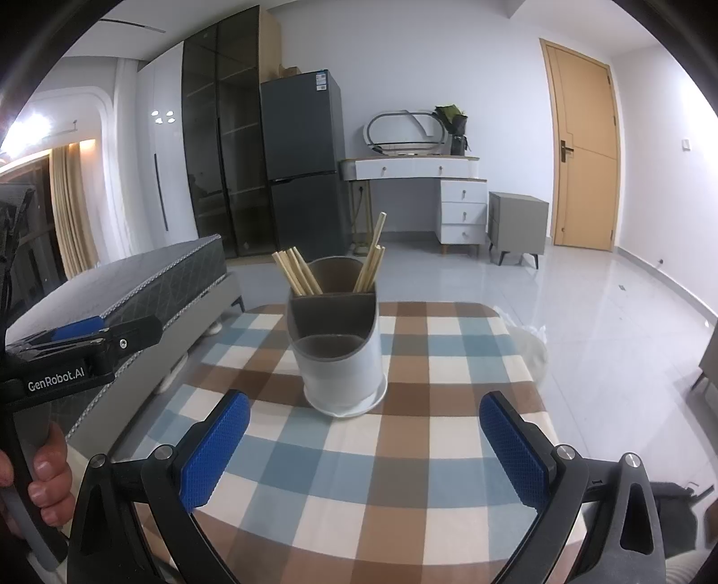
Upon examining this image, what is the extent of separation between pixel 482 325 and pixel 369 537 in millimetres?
428

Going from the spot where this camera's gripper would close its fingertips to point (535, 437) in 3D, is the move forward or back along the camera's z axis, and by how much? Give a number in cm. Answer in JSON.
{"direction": "back", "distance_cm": 6.1}

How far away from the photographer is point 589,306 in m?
1.19

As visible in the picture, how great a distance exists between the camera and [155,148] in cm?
165.4

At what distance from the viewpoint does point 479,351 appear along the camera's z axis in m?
0.44

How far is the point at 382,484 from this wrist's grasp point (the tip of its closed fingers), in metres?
0.20

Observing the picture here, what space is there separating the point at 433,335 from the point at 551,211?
2456 mm

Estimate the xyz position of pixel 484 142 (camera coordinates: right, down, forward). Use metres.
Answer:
(0.995, -1.423, 1.848)

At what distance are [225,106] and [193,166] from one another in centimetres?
58.2

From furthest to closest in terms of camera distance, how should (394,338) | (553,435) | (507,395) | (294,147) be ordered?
(294,147)
(394,338)
(507,395)
(553,435)

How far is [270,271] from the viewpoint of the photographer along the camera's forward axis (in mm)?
1943

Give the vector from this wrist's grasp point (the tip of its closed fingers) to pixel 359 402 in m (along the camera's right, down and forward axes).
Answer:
(-0.009, 0.077, 0.209)

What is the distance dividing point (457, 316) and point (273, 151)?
5.697 feet

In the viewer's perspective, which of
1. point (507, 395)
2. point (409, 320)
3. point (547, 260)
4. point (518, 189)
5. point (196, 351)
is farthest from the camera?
point (518, 189)

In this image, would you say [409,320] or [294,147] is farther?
[294,147]

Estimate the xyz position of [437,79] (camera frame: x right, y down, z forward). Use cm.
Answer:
(58.9, -191.0, 162.4)

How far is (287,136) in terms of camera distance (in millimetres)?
1541

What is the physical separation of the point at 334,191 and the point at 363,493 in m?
1.81

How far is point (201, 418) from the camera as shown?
34.4cm

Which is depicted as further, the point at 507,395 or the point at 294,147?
the point at 294,147

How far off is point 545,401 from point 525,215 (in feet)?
4.29

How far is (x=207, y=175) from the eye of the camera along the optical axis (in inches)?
70.72

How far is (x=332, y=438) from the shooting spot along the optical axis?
1.047 feet

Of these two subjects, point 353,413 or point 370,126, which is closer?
point 353,413

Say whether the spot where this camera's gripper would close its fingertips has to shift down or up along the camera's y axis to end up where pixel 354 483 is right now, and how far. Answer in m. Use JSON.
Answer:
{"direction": "down", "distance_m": 0.150}

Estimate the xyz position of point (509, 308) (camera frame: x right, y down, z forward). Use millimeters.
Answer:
(709, -17, 1247)

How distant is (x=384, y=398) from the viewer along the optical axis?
0.37 metres
